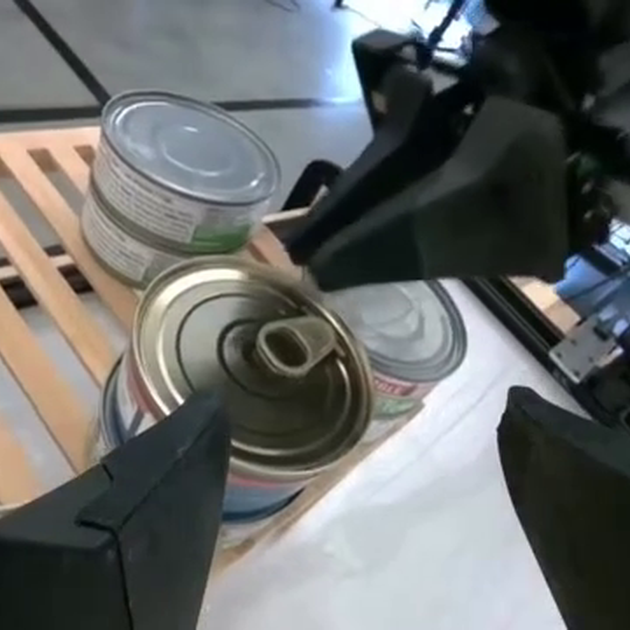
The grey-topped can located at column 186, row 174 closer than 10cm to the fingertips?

no

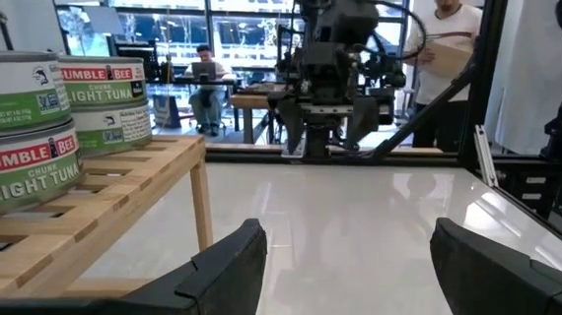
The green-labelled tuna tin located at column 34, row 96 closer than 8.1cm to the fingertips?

no

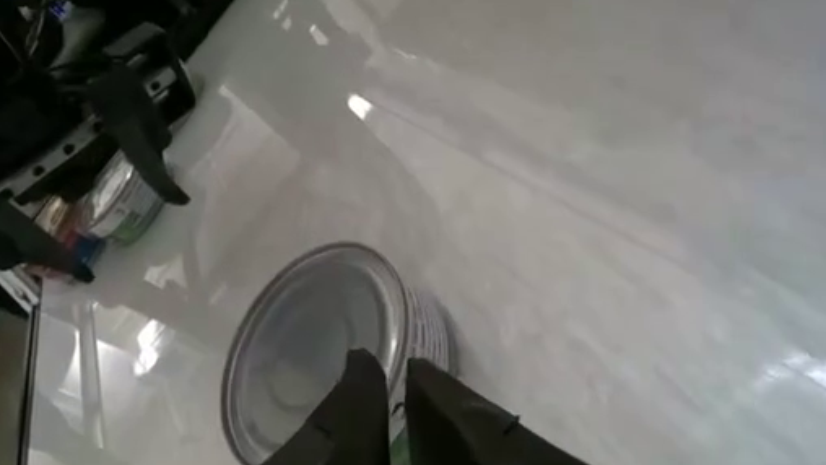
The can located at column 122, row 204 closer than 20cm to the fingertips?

no

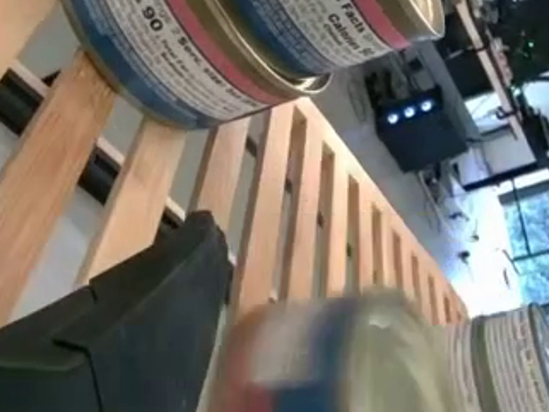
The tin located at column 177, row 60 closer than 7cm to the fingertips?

no

